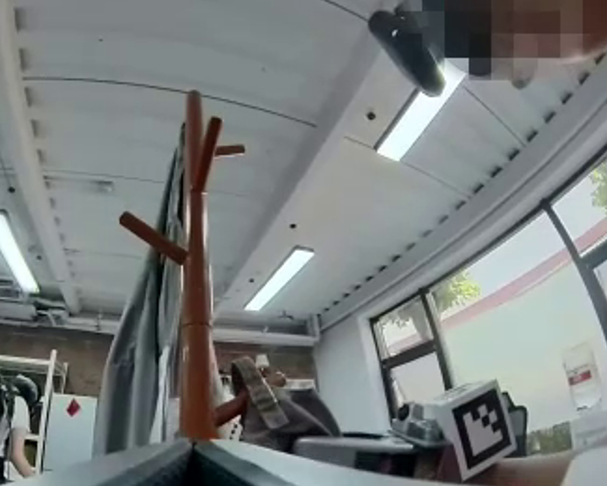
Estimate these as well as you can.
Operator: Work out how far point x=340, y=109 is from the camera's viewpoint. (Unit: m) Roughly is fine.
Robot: Estimated at 1.83 meters.
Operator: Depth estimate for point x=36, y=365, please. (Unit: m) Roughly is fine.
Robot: Point x=36, y=365 sits about 2.18 meters away.
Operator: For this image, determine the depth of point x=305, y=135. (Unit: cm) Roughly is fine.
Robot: Looks like 210 centimeters.
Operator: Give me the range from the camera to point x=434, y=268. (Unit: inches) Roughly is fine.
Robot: Somewhere near 136 inches.
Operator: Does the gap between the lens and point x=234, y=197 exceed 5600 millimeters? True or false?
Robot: false
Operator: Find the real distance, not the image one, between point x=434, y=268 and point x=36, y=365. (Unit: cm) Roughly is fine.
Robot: I get 507 centimeters.
